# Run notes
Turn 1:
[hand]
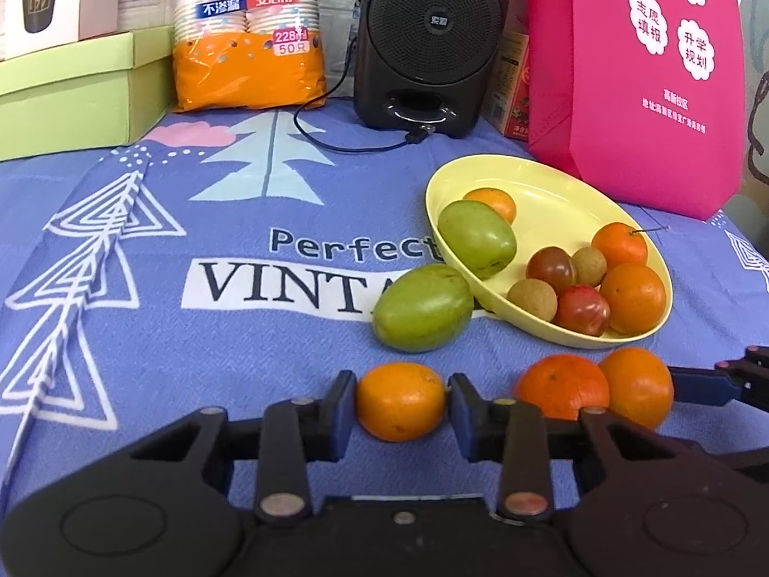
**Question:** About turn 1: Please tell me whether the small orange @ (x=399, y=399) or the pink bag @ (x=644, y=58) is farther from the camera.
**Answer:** The pink bag.

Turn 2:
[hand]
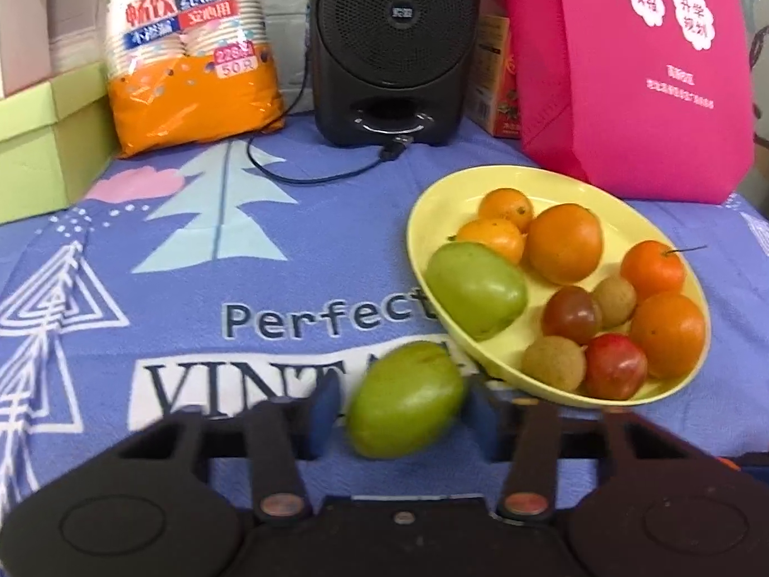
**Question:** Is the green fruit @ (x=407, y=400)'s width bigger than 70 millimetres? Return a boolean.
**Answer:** False

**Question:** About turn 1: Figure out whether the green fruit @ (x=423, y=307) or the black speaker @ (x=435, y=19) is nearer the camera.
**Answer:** The green fruit.

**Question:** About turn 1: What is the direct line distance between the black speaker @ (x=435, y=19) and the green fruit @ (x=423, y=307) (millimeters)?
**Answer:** About 265 millimetres.

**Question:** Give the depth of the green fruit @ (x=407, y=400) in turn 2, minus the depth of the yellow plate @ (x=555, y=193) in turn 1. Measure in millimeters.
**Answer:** -200 millimetres.

